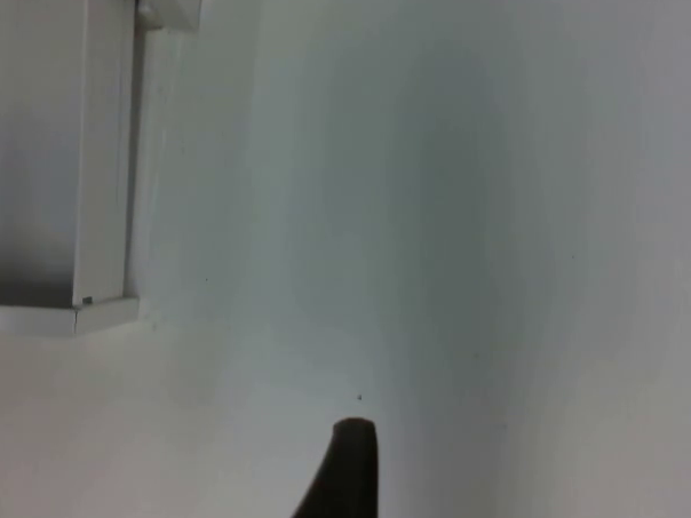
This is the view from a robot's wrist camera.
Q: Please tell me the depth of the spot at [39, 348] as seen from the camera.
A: 366 mm
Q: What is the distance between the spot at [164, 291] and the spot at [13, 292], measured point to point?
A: 80 mm
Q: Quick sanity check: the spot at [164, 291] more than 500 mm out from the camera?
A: No
